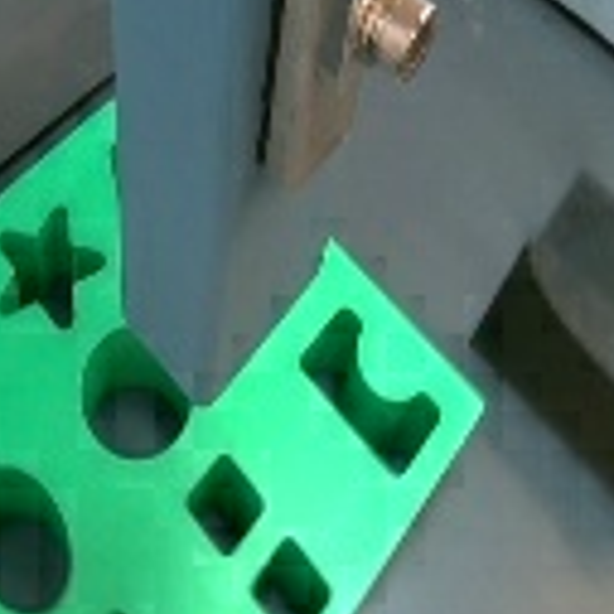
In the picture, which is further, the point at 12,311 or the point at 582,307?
the point at 582,307

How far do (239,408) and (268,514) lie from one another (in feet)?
0.132

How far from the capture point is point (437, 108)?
0.539m

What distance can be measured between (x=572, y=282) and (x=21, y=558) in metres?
0.341

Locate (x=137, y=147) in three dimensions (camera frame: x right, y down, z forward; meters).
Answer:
(-0.034, -0.024, 0.147)

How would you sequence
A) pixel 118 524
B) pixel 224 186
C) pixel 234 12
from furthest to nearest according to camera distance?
1. pixel 118 524
2. pixel 224 186
3. pixel 234 12

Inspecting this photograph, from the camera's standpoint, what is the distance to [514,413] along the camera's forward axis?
452mm

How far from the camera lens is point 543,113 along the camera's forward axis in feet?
1.827

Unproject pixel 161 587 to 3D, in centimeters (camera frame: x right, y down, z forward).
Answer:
(-6.2, 8.9, 32.3)

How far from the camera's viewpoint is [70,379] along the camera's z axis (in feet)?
1.151

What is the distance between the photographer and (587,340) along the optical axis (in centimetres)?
40.8

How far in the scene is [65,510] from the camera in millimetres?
327

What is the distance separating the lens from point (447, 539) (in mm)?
415

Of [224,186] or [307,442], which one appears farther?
[307,442]

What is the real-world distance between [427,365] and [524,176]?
0.593ft

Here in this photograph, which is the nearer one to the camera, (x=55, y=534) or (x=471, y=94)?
(x=55, y=534)

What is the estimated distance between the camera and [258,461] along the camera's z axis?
35.5 cm

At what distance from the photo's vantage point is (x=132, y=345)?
38.0 centimetres

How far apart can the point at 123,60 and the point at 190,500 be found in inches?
9.35

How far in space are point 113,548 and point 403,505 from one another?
13.1cm

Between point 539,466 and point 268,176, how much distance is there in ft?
1.092

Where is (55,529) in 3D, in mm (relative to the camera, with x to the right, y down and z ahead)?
(-119, 80, 352)

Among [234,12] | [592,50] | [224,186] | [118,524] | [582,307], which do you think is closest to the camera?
[234,12]
